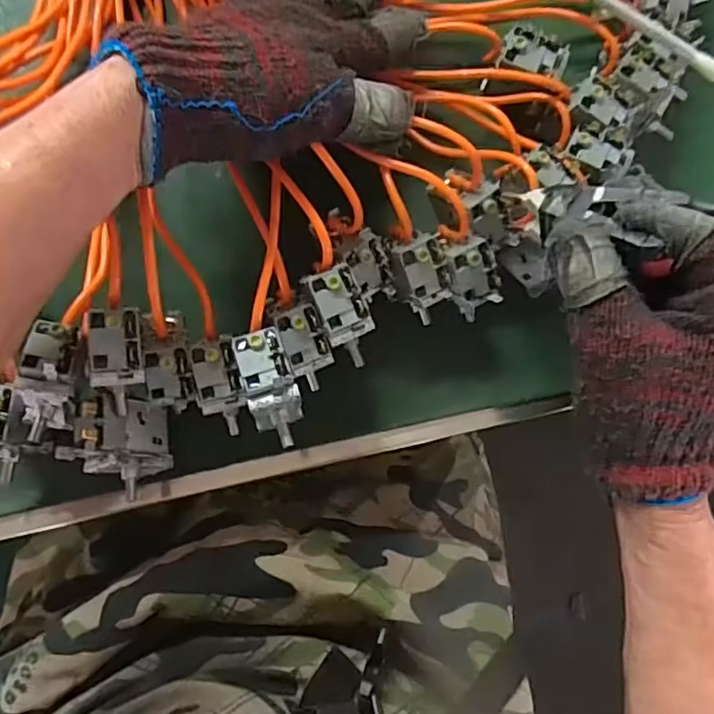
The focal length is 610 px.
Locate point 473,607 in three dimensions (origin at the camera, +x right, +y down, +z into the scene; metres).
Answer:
(0.077, 0.165, 0.401)

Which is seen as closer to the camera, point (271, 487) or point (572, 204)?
point (572, 204)

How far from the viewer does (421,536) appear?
40.8 centimetres

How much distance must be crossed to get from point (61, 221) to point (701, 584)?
1.061ft

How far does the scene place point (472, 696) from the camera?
0.365 m

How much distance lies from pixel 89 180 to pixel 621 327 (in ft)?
0.771

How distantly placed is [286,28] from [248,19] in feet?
0.057

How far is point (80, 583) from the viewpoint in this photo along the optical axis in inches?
16.61

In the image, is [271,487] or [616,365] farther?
[271,487]

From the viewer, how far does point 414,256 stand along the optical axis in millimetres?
322

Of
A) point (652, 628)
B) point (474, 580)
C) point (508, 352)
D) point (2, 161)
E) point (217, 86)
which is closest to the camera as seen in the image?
point (2, 161)

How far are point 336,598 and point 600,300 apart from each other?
0.748ft

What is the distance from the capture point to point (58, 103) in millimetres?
242

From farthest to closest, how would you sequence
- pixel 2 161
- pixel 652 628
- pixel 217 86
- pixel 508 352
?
pixel 508 352 > pixel 652 628 > pixel 217 86 > pixel 2 161

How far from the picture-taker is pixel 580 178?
0.341 metres

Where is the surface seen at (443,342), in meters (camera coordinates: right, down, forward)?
(0.052, -0.008, 0.365)

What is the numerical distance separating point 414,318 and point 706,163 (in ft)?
0.708

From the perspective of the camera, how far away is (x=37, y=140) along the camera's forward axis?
9.13 inches

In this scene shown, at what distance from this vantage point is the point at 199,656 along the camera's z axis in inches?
14.84

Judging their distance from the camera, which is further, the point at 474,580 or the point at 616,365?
the point at 474,580

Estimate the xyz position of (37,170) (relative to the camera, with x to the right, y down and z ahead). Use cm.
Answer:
(-12.1, -7.0, 23.0)

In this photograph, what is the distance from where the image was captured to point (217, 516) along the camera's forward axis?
15.65 inches

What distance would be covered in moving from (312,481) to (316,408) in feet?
0.345
